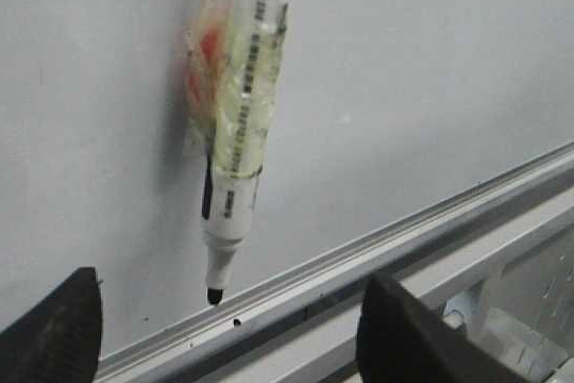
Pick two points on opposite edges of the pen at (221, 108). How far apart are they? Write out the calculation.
Actual size ≈ 2.4 cm
Opposite edges: (189, 103), (271, 117)
Apparent size = √((271 − 189)² + (117 − 103)²) = 83 px
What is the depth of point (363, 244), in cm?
23.6
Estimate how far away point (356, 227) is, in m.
0.227
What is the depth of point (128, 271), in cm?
16.0
